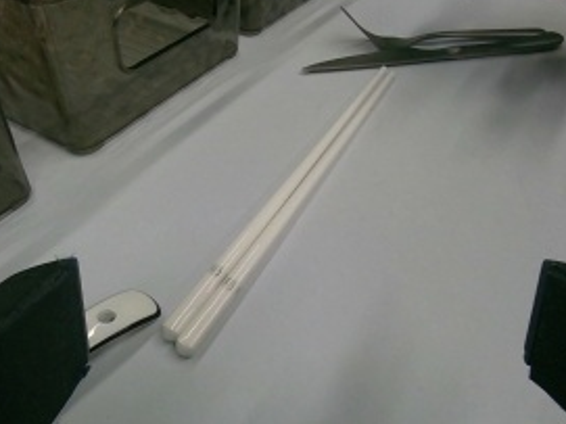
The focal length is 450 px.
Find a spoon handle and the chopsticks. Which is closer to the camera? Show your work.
Spoon handle: pixel (120, 316), depth: about 16.7 cm
Chopsticks: pixel (283, 207), depth: about 21.5 cm
Depths: 16.7 < 21.5
Answer: spoon handle
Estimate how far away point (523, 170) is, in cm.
24.7
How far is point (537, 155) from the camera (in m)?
0.26
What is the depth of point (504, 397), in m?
0.16
